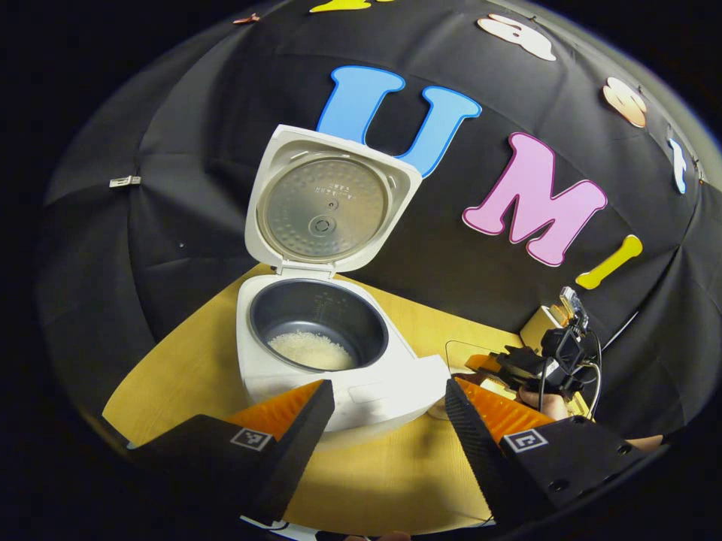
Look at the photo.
Q: Point to the rice cooker, then give the depth in mm.
A: (x=332, y=353), 390 mm
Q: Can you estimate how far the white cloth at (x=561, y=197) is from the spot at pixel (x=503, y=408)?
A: not found
Q: Say the depth of the spot at pixel (x=512, y=210).
A: approximately 477 mm
